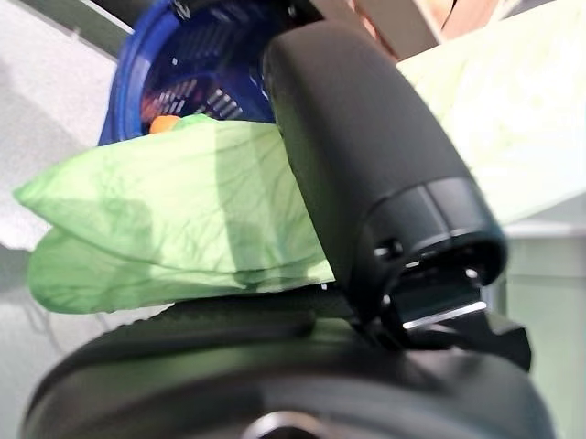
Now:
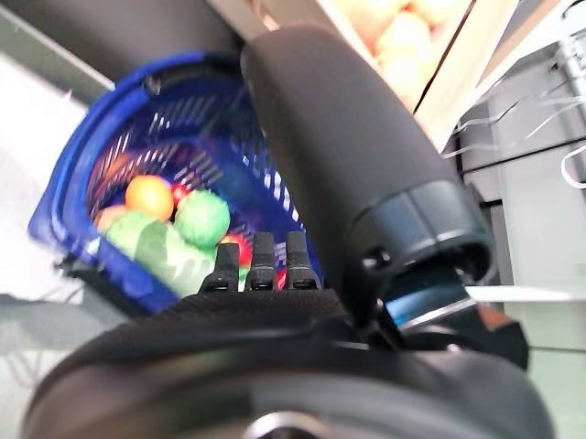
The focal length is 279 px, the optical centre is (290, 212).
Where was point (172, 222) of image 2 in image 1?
hidden
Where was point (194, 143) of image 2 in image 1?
[211, 78]
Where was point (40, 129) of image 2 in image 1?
[56, 71]
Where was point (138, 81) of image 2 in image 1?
[169, 4]
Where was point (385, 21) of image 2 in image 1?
out of view
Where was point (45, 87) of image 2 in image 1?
[53, 25]
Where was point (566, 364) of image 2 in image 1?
[559, 290]
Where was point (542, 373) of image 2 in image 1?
[536, 299]
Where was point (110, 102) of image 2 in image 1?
[146, 29]
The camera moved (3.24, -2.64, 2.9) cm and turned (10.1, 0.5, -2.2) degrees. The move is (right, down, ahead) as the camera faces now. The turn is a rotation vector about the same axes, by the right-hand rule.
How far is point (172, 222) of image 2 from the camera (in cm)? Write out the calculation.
Match in image 1: hidden, so can't triangulate
Estimated depth ~ 50.2 cm
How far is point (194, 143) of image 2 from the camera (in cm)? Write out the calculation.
Match in image 1: (211, 78)
Lens distortion: small
With the camera's turn undone = (211, 78) rotated by (-10.1, -0.5, 2.2) degrees = (218, 131)
Disparity in x = 218 - 194 = 24 px
Pixels from centre = 218 - 290 = -72 px
Depth = (focal length * move right - pixels from centre * move ahead) / disparity = (279 * 3.24 - (-72) * 2.9) / 24 = (903.96 - (-208.8)) / 24 = 1112.76 / 24 = 46.4 cm
